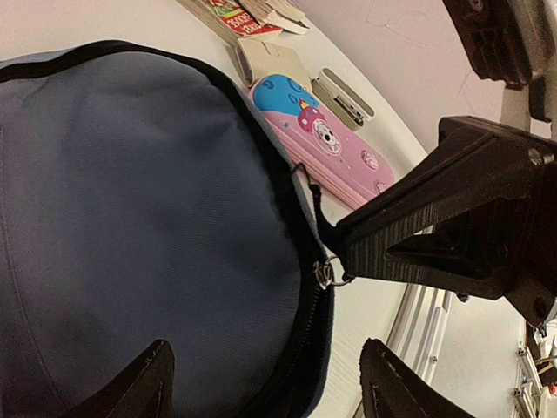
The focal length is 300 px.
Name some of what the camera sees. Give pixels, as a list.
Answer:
- metal slider ring (328, 274)

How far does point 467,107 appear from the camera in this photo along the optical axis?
51.3 cm

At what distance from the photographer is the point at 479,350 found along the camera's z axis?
40.0cm

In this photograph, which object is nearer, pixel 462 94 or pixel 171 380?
pixel 171 380

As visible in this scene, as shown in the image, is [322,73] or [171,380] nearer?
[171,380]

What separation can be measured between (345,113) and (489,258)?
0.36m

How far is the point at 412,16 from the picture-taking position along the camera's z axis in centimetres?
47.2

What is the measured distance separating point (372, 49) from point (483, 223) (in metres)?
0.59

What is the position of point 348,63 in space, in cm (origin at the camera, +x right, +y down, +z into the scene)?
(16.2, -29.4, 55.9)

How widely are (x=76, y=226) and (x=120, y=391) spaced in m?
0.14

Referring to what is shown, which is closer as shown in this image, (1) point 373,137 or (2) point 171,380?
(2) point 171,380

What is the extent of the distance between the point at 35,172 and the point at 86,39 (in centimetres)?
19.2

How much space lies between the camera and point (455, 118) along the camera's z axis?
0.12m

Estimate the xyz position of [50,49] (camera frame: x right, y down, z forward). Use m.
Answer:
(-0.229, -0.160, 0.219)

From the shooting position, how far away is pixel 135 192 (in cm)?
18.4

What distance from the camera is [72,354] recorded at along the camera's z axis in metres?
0.13

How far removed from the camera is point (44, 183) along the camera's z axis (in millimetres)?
154

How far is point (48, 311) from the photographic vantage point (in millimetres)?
129
